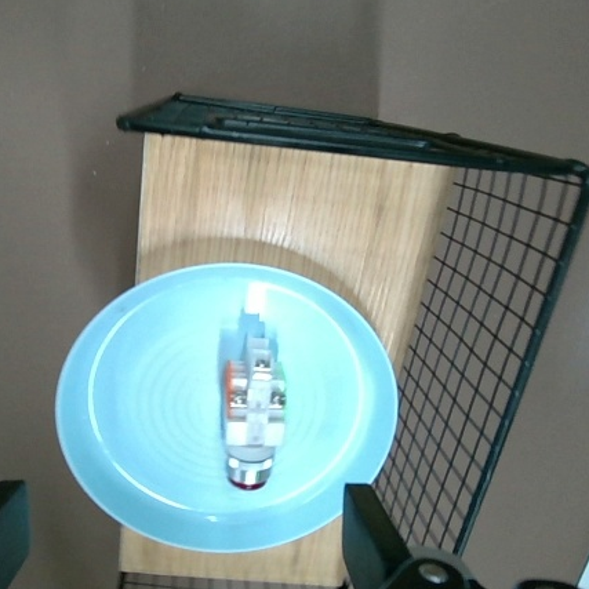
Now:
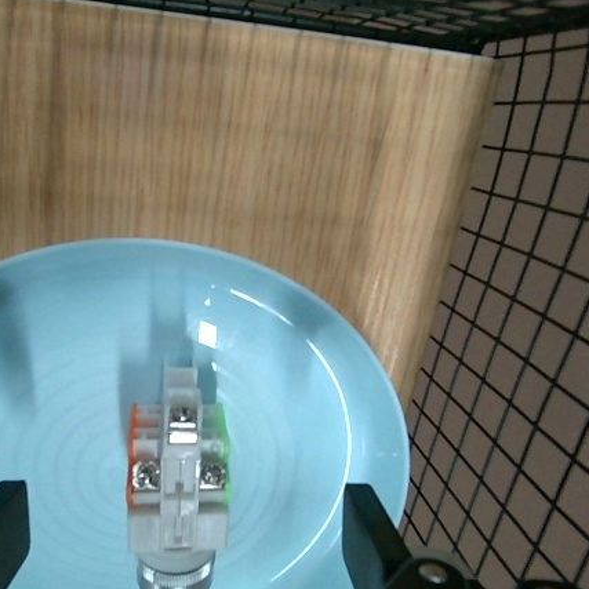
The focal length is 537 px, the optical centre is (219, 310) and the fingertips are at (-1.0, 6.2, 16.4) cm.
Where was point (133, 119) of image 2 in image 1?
[236, 193]
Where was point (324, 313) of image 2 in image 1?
[346, 309]
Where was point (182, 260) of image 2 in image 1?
[261, 276]
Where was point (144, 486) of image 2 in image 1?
[237, 404]
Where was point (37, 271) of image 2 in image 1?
[174, 283]
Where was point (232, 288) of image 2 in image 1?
[290, 294]
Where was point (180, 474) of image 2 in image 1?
[259, 397]
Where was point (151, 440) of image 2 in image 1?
[241, 379]
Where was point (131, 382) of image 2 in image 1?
[226, 348]
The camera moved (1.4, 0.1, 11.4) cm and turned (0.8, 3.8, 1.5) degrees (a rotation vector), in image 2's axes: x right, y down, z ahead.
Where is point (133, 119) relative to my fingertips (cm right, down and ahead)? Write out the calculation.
Match in image 1: (236, 193)
Lens distortion: small
Corrected for the turn = (236, 193) rotated by (-0.8, -3.8, -1.5) degrees = (197, 201)
Parallax in y = 201 - 119 = 82 px
Pixels from centre = 201 - 310 = -109 px
Depth = (focal length * move down - pixels from centre * move ahead) / parallax = (537 * 0.1 - (-109) * 11.4) / 82 = (53.7 - (-1242.6)) / 82 = 1296.3 / 82 = 15.8 cm
Right of the camera = (x - centre x) * depth / focal length = (133 - 219) * 15.8 / 537 = -2.5 cm
Down from the camera = (y - centre y) * depth / focal length = (119 - 310) * 15.8 / 537 = -5.6 cm
Offset = (right, down, depth) - fingertips = (-2.5, -5.6, 15.8) - (-1.0, 6.2, 16.4) = (-1.5, -11.8, -0.6) cm
Between the fingers? no
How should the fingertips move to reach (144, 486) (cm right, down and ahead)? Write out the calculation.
Match in image 1: (237, 404)
Lens distortion: small
Corrected for the turn = (237, 404) rotated by (-0.8, -3.8, -1.5) degrees = (204, 412)
Parallax in y = 412 - 486 = -74 px
Pixels from centre = 412 - 310 = 102 px
Depth = (focal length * move down - pixels from centre * move ahead) / parallax = (537 * 0.1 - 102 * 11.4) / (-74) = (53.7 - 1162.8) / (-74) = -1109.1 / (-74) = 15.0 cm
Right of the camera = (x - centre x) * depth / focal length = (144 - 219) * 15.0 / 537 = -2.1 cm
Down from the camera = (y - centre y) * depth / focal length = (486 - 310) * 15.0 / 537 = 4.9 cm
Offset = (right, down, depth) - fingertips = (-2.1, 4.9, 15.0) - (-1.0, 6.2, 16.4) = (-1.1, -1.3, -1.4) cm
Between the fingers? maybe
